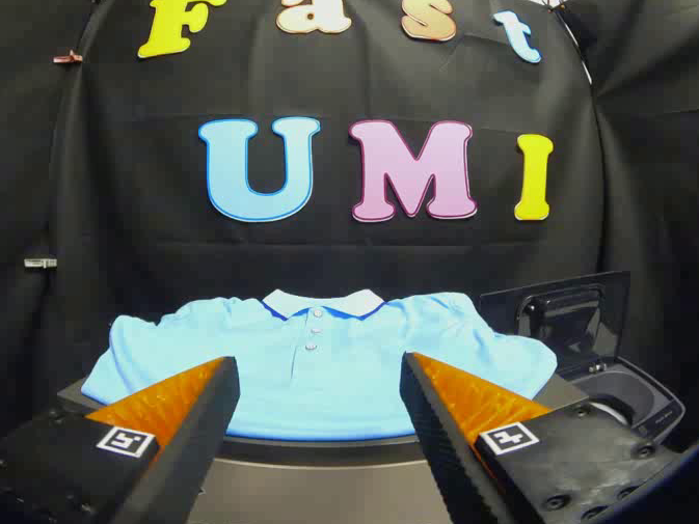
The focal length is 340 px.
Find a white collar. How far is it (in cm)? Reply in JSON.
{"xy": [363, 301], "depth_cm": 41.5}
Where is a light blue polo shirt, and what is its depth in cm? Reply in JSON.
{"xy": [317, 348], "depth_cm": 29.1}
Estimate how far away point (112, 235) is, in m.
0.876
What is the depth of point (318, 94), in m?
0.908
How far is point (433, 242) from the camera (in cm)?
91.7
